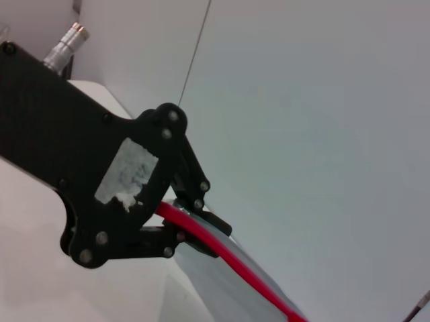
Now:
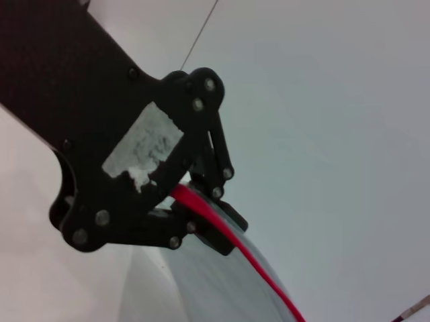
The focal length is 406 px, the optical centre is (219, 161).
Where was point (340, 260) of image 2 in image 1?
[355, 261]
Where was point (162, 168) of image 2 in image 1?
[145, 190]
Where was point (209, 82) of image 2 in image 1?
[172, 113]
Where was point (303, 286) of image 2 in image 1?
[325, 293]
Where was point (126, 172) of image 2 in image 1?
[115, 197]
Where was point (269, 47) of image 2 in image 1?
[252, 75]
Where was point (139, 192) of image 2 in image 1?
[128, 211]
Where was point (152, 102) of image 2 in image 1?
[127, 138]
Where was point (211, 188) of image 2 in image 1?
[192, 201]
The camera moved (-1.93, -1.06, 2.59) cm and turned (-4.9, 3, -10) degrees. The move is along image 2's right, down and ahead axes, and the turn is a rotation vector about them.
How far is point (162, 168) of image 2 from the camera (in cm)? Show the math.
Same point in image 1: (145, 190)
Lens distortion: small
Without the rotation = (145, 190) rotated by (4.9, -3, 10) degrees = (122, 140)
Disparity in x = 122 - 162 = -40 px
Pixels from centre = 122 - 219 = -97 px
Depth = (focal length · move right - pixels from centre · move ahead) / disparity = (406 · (-1.93) - (-97) · 2.59) / (-40) = (-783.58 - (-251.23)) / (-40) = -532.35 / (-40) = 13.3 cm
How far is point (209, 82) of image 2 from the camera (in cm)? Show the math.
Same point in image 1: (172, 113)
Lens distortion: small
Without the rotation = (172, 113) rotated by (4.9, -3, 10) degrees = (162, 68)
Disparity in x = 162 - 209 = -47 px
Pixels from centre = 162 - 219 = -57 px
Depth = (focal length · move right - pixels from centre · move ahead) / disparity = (406 · (-1.93) - (-57) · 2.59) / (-47) = (-783.58 - (-147.63)) / (-47) = -635.95 / (-47) = 13.5 cm
